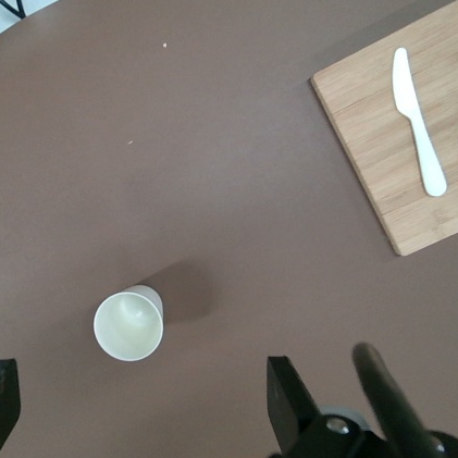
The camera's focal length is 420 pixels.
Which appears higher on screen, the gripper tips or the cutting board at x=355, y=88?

The cutting board at x=355, y=88 is higher in the camera image.

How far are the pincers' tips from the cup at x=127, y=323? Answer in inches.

Approximately 14.3 in.

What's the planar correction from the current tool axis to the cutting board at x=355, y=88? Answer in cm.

Go 23.0 cm right and 16.3 cm up.

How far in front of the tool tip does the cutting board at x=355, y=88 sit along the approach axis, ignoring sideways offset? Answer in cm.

Approximately 34.2 cm.

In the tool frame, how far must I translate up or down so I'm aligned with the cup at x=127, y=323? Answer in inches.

It's 4.7 in down.

